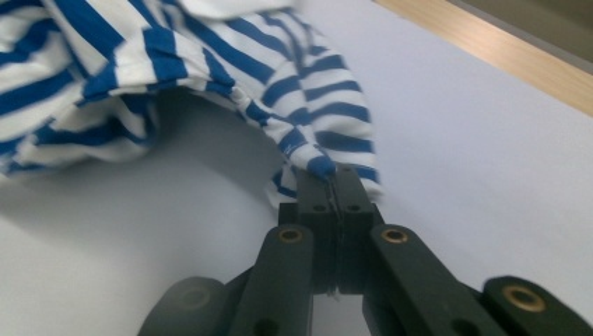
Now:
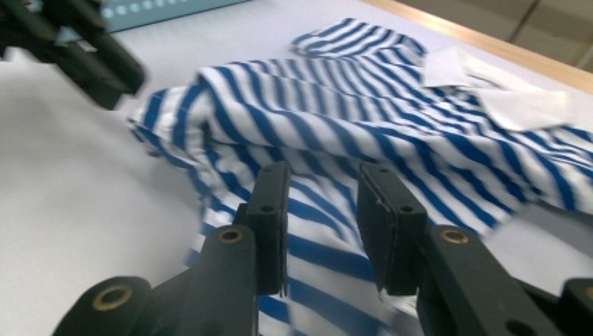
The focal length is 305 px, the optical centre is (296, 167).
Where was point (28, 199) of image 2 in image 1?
out of view
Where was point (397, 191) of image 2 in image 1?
on the gripper
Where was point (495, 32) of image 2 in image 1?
out of view
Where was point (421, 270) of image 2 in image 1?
on the gripper
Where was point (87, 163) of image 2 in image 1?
out of view
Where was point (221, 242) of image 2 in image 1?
on the gripper
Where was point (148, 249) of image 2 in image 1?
out of view
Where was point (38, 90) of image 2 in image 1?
out of view
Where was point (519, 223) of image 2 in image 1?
[119, 206]
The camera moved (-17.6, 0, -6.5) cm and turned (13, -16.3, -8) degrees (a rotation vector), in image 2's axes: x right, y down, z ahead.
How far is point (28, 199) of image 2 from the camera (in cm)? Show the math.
In image 1: out of view, so can't triangulate
Estimated depth ~ 19.4 cm
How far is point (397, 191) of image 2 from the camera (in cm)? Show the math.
In image 1: it moves with the camera, so can't triangulate
Estimated depth ~ 8.4 cm
